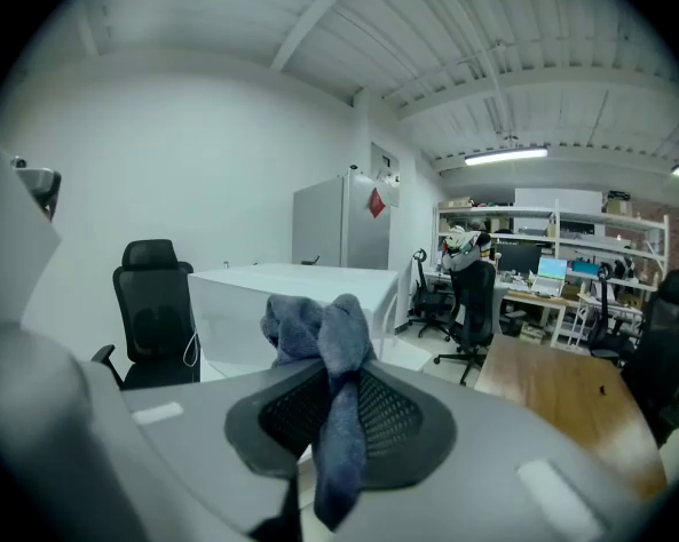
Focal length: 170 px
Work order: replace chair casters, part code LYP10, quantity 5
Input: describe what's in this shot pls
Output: A wide fisheye view of a workshop-style office, with a bluish-grey cloth at a dark gripper up front and a white table, office chairs, a tall grey cabinet, desks and shelving behind.
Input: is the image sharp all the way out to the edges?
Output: No, the edges are blurry and the corners fall off to black, while the middle is clearer.
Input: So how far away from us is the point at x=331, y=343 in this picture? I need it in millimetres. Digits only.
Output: 97
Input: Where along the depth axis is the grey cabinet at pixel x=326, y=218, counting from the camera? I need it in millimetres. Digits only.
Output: 1005
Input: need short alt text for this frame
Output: Gripper with bluish cloth in an office workshop
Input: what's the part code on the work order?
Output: The part code is LYP10.
